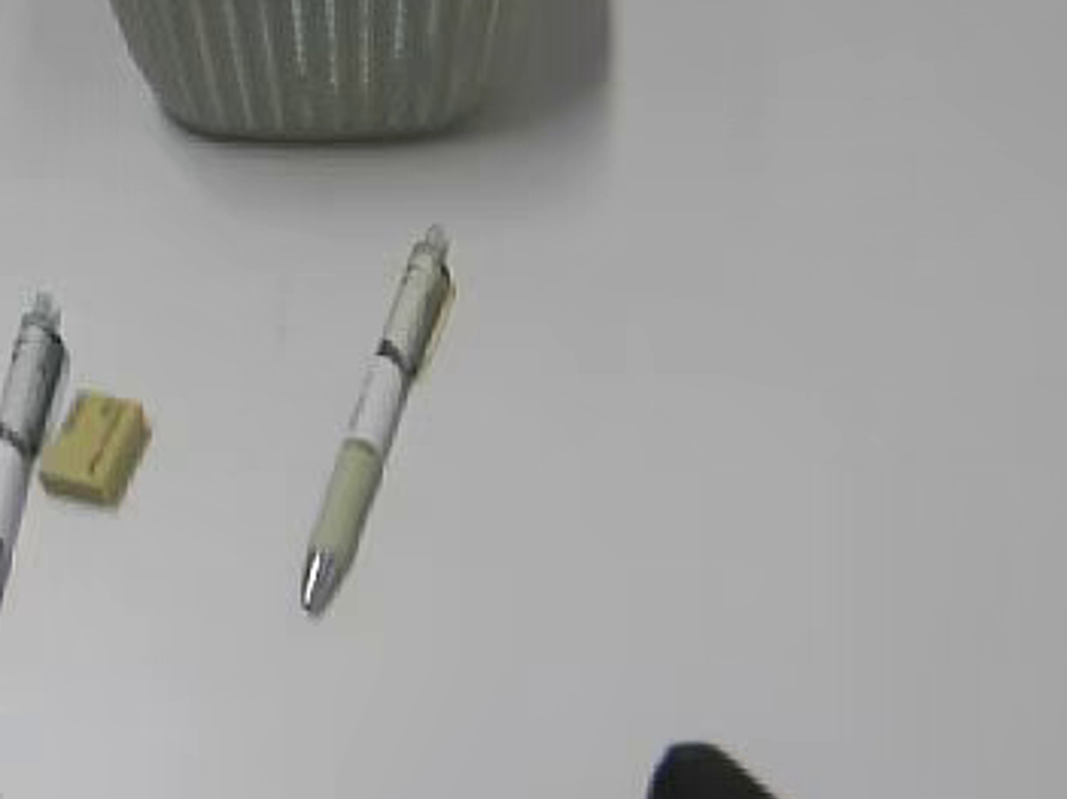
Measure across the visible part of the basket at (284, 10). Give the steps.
Actual size ≈ 12.8 cm
Edges: (117, 13), (521, 13)
Size in pixels = 521 - 117 = 404 px
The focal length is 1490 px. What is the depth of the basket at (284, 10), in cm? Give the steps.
Distance = focal length * actual size / size in pixels = 1490 * 12.8 / 404 = 47.2 cm
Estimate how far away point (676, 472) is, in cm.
43.7
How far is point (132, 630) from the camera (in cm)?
41.4
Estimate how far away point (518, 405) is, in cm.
45.1
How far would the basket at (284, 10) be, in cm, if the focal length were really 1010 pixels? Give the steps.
Distance = focal length * actual size / size in pixels = 1010 * 12.8 / 404 = 32.0 cm
